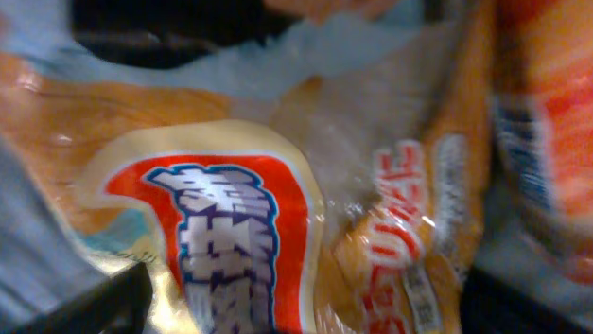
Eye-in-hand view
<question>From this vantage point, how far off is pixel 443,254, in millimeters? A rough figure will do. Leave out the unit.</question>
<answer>76</answer>
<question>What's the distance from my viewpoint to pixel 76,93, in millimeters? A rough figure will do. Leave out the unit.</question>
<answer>90</answer>
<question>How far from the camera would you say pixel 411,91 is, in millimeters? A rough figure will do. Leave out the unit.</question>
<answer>78</answer>
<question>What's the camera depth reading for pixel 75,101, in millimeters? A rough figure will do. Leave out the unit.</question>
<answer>90</answer>
